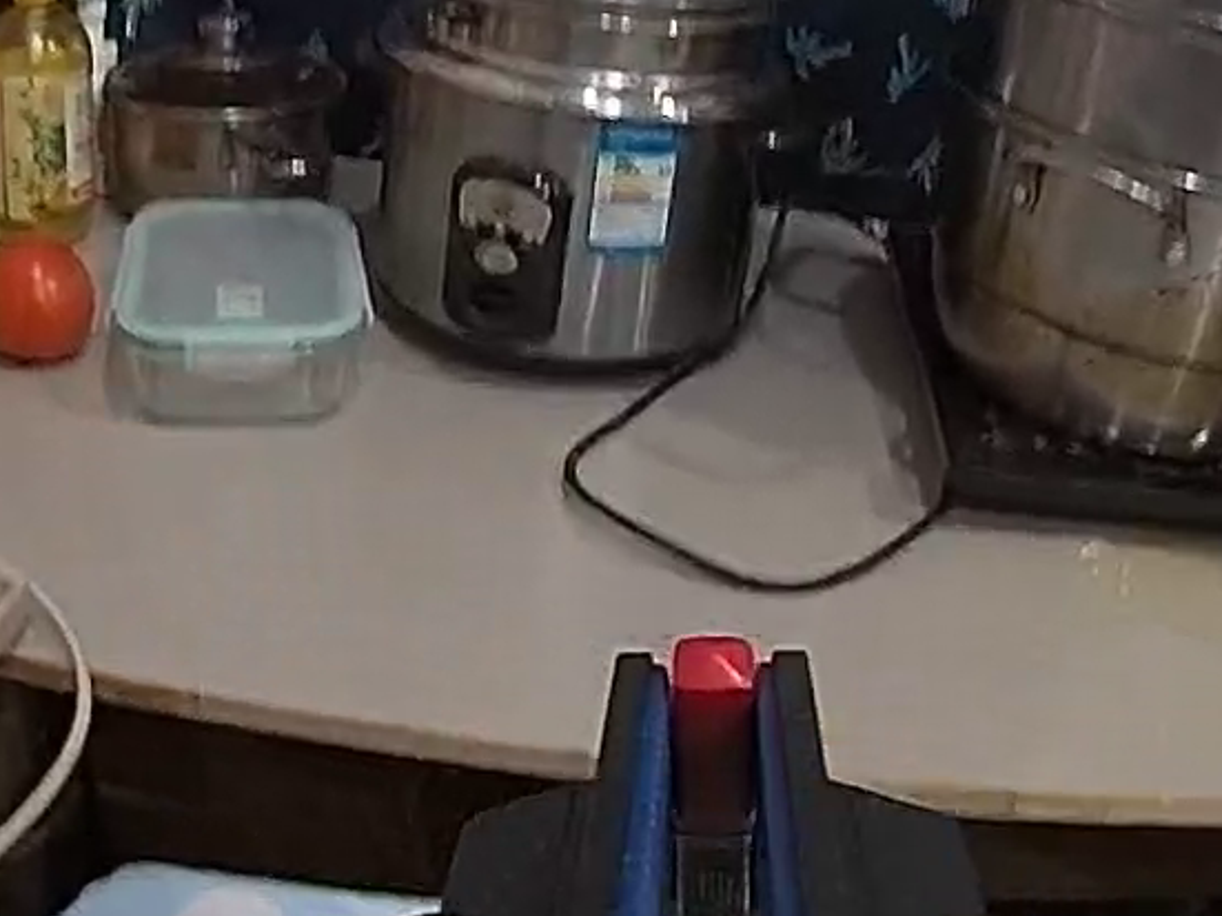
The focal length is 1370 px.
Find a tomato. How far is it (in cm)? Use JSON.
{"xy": [38, 296], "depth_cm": 74.1}
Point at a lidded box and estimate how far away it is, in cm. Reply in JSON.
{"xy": [238, 302], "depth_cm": 73.0}
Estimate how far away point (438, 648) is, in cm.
59.7
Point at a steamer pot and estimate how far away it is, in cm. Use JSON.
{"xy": [1196, 140], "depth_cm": 67.2}
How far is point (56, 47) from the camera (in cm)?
85.7
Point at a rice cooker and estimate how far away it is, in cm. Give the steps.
Pixel: (575, 158)
Opposite edges: (386, 127), (760, 157)
Size in pixels = sqrt((760 - 386)^2 + (157 - 127)^2) = 375 px
Real size: about 22.6 cm
Distance from the camera = focal length * real size / size in pixels = 1370 * 22.6 / 375 = 82.6 cm
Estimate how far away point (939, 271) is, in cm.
83.5
